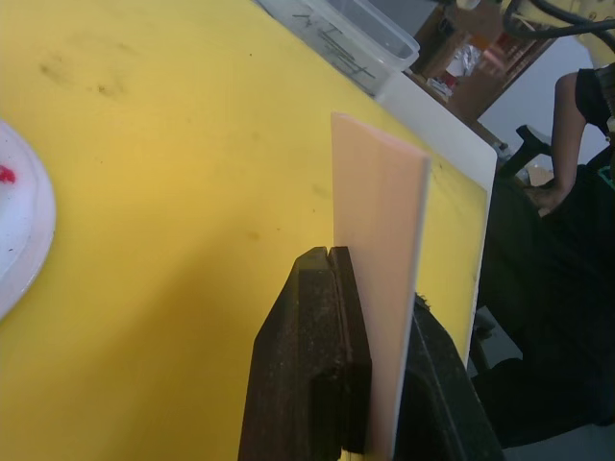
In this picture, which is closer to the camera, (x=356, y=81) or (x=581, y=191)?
(x=356, y=81)

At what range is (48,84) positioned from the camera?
0.578ft

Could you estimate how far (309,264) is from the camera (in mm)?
79

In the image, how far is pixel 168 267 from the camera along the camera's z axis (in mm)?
147

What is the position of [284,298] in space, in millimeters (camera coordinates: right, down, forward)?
(-5, 13, 72)

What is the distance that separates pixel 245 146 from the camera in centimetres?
22.2

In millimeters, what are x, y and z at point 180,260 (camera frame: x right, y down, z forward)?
(-52, 13, 152)

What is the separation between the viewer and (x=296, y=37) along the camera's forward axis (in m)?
0.387

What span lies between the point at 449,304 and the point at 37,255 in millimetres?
208

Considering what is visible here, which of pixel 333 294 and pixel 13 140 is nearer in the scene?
pixel 333 294

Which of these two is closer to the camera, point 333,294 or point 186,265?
point 333,294

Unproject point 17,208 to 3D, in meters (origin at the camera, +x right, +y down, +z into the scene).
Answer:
(-0.092, -0.006, 0.118)

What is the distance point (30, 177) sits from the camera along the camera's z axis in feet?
0.407

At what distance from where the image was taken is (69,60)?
0.633ft

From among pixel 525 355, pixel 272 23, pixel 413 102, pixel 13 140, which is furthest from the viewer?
pixel 525 355

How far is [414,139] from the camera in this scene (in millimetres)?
381

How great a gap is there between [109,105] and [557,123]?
40.80 inches

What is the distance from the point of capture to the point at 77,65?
193 mm

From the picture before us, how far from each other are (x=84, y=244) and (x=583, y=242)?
3.333 feet

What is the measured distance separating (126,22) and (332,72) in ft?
0.657

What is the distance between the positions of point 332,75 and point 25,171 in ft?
0.998

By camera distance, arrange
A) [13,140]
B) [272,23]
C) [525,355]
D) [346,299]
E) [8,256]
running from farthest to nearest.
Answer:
[525,355] → [272,23] → [13,140] → [8,256] → [346,299]

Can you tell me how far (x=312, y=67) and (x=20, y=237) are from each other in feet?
1.003
